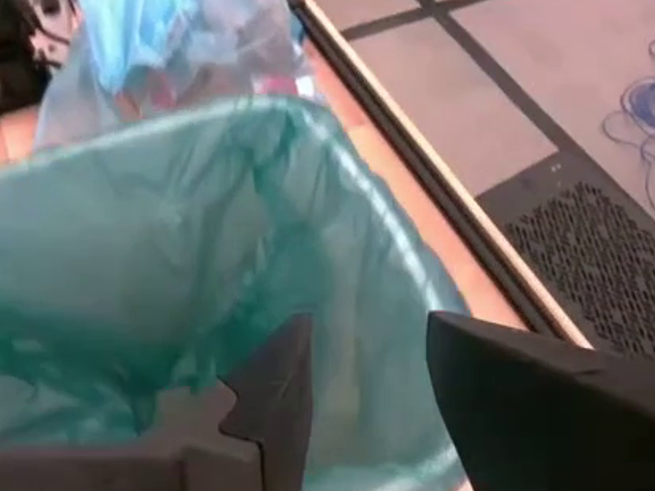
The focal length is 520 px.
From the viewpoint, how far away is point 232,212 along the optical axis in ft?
0.855

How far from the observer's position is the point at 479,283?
0.518 meters

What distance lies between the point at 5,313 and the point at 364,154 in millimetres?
431

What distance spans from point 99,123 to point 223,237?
377 mm

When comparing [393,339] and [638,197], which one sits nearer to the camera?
[393,339]

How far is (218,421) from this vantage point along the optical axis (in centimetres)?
6.2

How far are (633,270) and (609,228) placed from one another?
0.250 ft

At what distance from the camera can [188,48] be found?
1.728ft

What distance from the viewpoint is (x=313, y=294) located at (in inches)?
9.77

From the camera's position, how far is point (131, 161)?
0.234 meters

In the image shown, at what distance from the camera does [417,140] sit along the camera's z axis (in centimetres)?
60.1

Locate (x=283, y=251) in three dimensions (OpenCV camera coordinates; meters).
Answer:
(-0.022, 0.003, 0.258)

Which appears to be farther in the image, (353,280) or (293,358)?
(353,280)

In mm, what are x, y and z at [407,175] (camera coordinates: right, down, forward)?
(91, -79, 587)

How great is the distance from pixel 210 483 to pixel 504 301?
50.4cm

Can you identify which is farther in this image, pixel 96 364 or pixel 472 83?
pixel 472 83

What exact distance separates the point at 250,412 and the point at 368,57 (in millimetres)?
1927

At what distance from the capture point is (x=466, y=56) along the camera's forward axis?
1871mm

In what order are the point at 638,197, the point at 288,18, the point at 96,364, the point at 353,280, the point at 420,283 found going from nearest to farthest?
1. the point at 420,283
2. the point at 353,280
3. the point at 96,364
4. the point at 288,18
5. the point at 638,197

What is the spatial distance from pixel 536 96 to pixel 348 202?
1773 millimetres

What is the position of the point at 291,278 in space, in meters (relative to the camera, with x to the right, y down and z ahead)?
(-0.018, 0.017, 0.259)

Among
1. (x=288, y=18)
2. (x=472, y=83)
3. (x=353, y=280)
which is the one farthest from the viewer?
(x=472, y=83)

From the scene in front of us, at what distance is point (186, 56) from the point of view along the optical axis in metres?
0.525
